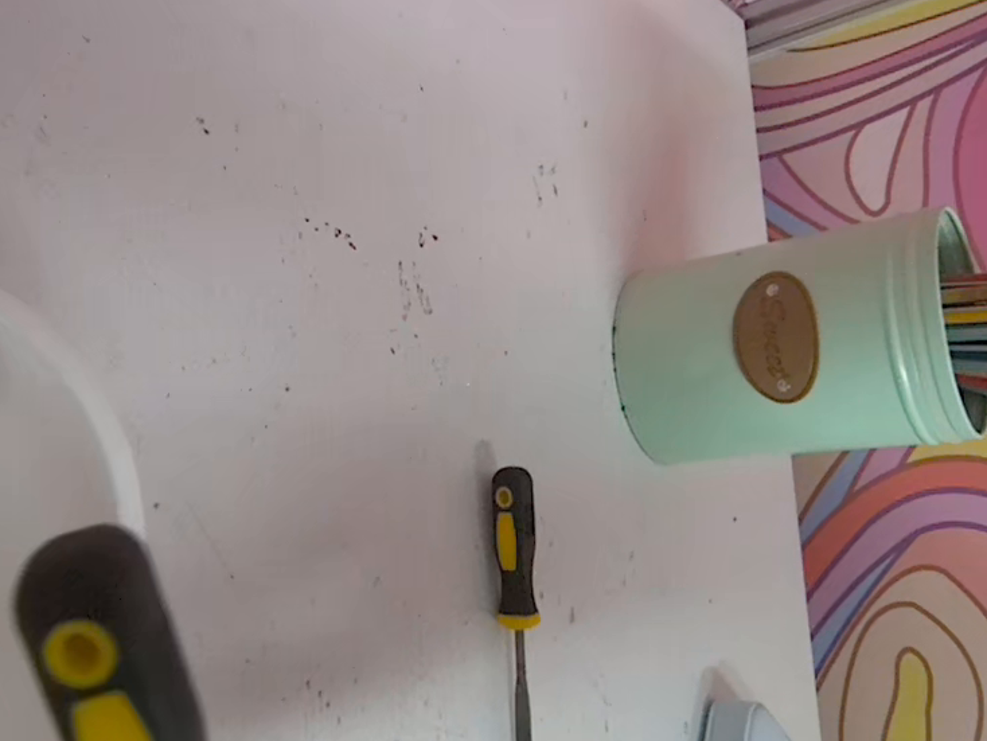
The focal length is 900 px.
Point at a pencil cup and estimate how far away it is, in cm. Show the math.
Position in the image: (781, 347)
Edge pixels: (614, 360), (942, 326)
Size in pixels = sqrt((942 - 614)^2 + (360 - 326)^2) = 330 px
Actual size ≈ 15.3 cm
Depth = focal length * actual size / size in pixels = 900 * 15.3 / 330 = 41.7 cm
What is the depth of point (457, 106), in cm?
40.7
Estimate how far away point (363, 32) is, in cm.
36.5
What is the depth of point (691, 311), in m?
0.459
